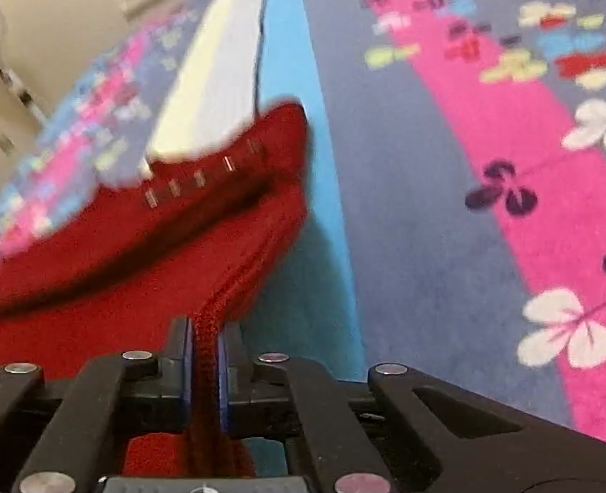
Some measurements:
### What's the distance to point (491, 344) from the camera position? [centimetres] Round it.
33cm

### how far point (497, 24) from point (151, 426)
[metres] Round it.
0.68m

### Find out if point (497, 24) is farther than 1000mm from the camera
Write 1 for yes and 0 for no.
0

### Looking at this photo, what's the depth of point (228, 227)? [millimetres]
521mm

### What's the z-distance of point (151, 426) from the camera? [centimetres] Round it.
9cm

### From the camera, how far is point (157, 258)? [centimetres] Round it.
53cm

